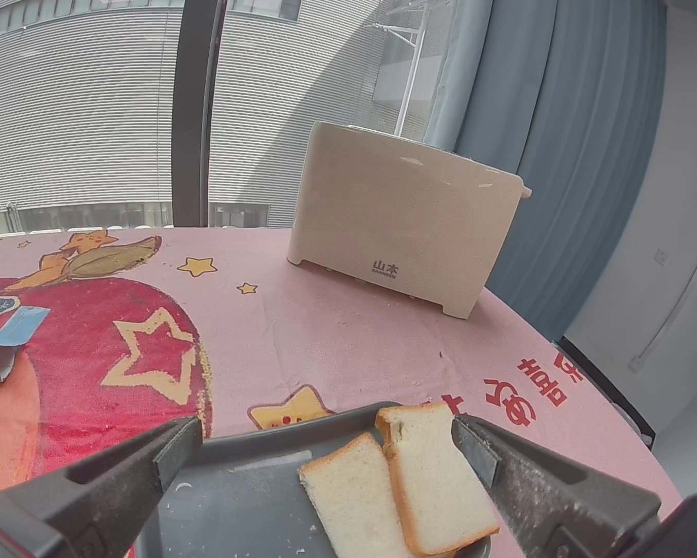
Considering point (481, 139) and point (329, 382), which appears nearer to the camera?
point (329, 382)

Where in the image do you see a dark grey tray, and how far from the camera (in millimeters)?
(235, 534), 81 millimeters

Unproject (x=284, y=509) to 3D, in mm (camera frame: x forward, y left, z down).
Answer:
(96, 27, 105)

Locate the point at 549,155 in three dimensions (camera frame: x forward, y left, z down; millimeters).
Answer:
(748, -674, -410)

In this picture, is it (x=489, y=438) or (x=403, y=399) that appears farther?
(x=403, y=399)

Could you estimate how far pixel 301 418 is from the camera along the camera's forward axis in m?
0.148

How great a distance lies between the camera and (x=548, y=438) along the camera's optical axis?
6.77 inches

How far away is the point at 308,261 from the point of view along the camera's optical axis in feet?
1.034

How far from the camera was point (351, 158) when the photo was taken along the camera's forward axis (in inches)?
9.66

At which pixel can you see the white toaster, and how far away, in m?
(399, 214), 0.259 m

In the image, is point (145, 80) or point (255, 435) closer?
point (255, 435)

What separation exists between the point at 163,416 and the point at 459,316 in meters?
0.289

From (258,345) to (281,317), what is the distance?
39mm

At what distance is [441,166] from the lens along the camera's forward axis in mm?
232

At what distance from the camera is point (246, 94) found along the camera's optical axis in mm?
525

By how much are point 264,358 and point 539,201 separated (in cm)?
104.6

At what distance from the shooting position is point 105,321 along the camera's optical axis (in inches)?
6.23

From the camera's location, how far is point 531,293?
1.206 meters

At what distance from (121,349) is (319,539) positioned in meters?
0.171
